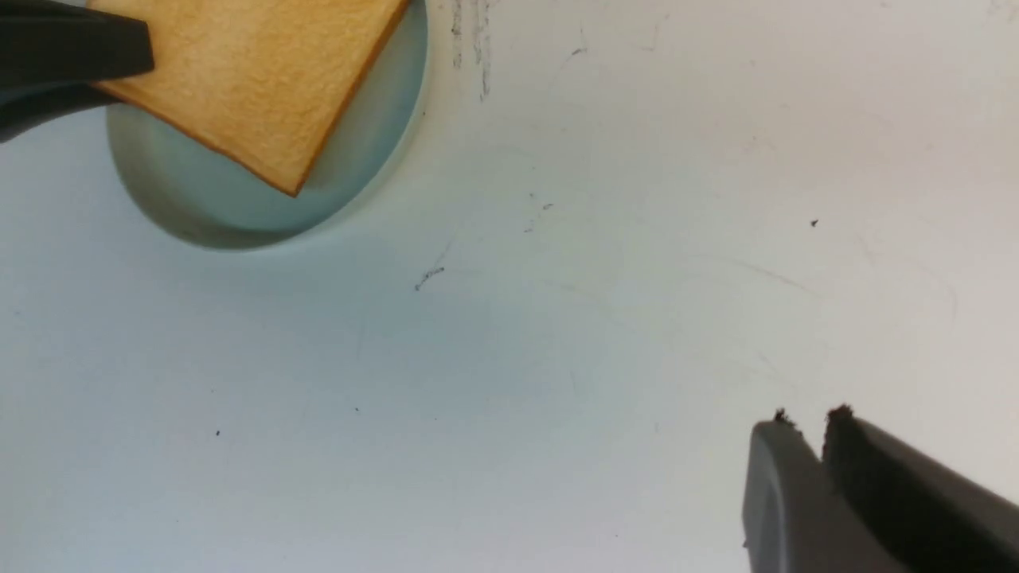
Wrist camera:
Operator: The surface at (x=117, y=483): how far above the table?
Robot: 0.0 inches
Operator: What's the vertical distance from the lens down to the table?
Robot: 11.7 inches
